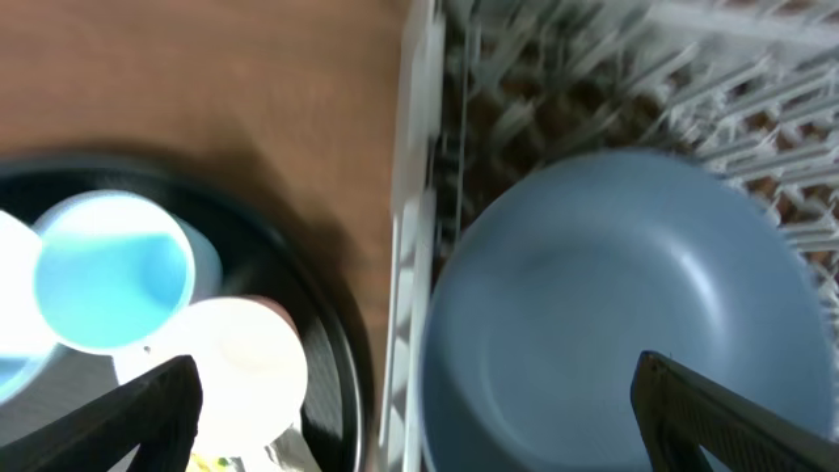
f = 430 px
Q1. Which side of the light-blue cup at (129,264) do I nudge, left or right, so it ends up closer to the middle of the image?
A. left
B. right
A1. A

Q2. Someone directly in front of the camera, looking back at it, wants to face the light-blue cup. Should they turn right or left?
A. left
B. right
A2. B

